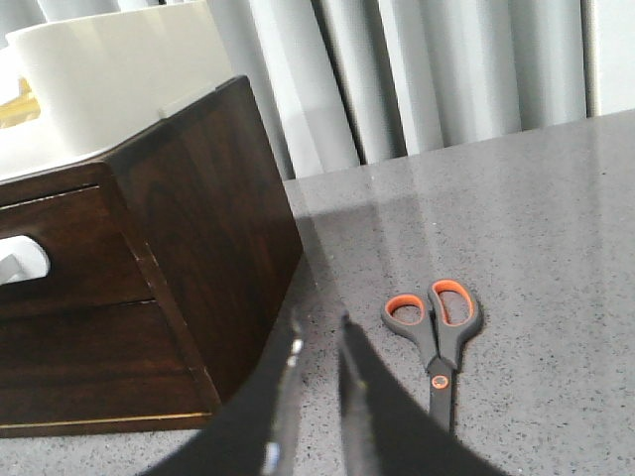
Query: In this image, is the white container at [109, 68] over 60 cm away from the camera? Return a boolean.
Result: false
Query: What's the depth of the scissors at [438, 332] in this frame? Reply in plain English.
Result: The distance from the camera to the scissors at [438, 332] is 37.3 cm.
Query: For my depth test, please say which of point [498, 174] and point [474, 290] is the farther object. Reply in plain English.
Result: Seen from the camera, of point [498, 174] and point [474, 290] the further one is point [498, 174].
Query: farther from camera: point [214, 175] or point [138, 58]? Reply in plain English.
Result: Depth comparison of point [214, 175] and point [138, 58]: the farther is point [214, 175].
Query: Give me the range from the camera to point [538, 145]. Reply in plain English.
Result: The depth at point [538, 145] is 65.3 cm.
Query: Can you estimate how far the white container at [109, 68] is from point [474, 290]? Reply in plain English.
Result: The actual distance between point [474, 290] and the white container at [109, 68] is close to 32.2 cm.
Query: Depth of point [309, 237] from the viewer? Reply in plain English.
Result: The estimated depth of point [309, 237] from the camera is 59.7 cm.
